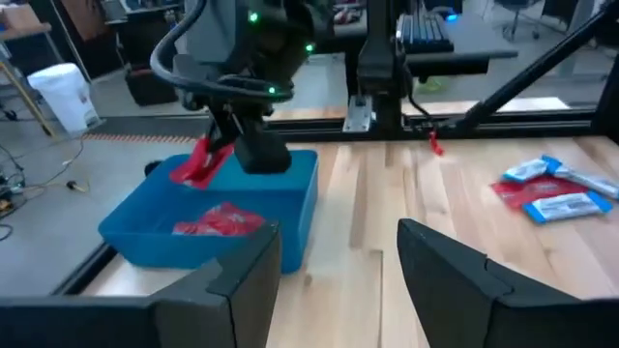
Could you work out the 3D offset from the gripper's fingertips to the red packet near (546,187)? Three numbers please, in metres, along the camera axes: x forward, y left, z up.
[0.310, -0.307, 0.006]
